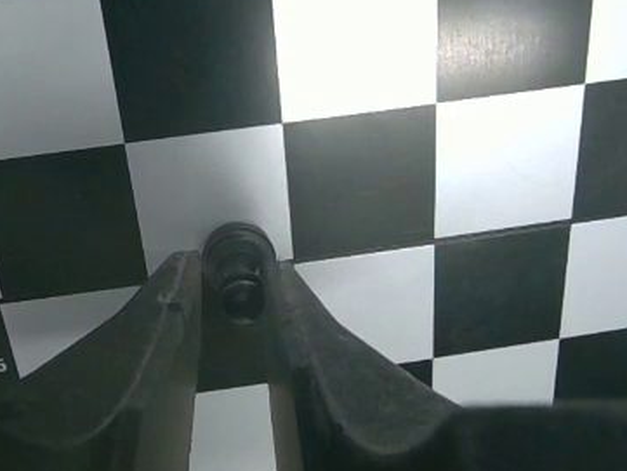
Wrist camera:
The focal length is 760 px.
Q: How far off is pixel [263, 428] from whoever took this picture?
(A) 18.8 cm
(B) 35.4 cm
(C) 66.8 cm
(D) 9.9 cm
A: (A) 18.8 cm
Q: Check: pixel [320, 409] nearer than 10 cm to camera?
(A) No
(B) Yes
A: (B) Yes
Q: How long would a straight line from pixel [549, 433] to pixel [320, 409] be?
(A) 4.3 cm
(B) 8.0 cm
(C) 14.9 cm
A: (A) 4.3 cm
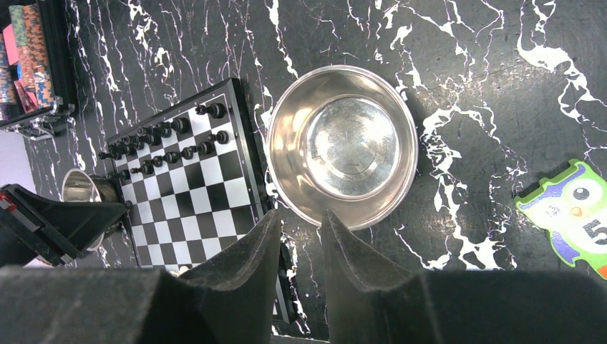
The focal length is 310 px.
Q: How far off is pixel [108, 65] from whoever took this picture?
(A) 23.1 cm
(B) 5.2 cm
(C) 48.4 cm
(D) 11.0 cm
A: (C) 48.4 cm
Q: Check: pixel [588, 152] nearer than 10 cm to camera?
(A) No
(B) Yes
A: (A) No
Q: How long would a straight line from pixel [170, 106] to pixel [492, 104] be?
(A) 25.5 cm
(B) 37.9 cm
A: (B) 37.9 cm
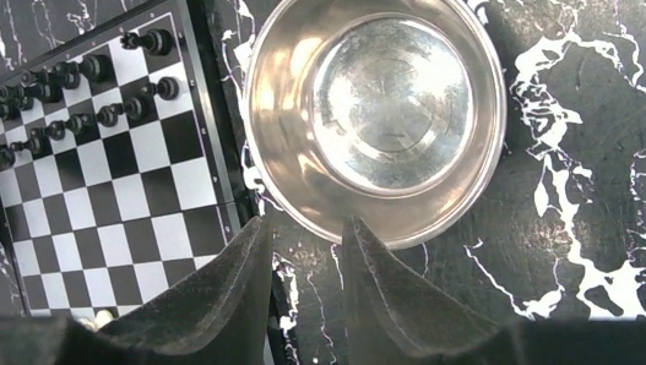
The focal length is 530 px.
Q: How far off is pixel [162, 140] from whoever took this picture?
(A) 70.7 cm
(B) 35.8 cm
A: (B) 35.8 cm
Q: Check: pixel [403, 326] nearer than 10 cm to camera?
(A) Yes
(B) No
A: (A) Yes
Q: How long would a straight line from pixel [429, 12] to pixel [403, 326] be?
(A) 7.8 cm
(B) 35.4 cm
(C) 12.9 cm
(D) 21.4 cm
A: (D) 21.4 cm
